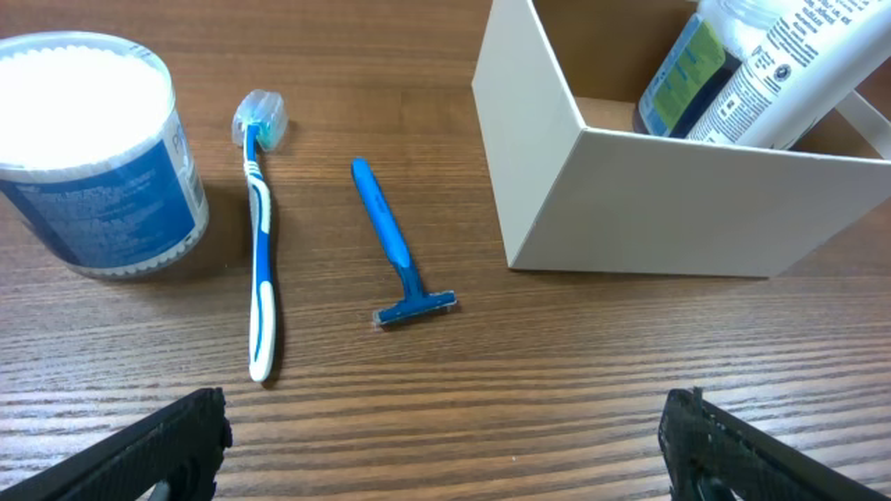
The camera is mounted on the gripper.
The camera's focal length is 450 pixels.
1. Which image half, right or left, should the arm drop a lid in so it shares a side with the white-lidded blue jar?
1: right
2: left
2
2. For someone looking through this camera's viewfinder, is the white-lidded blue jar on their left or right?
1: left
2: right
1
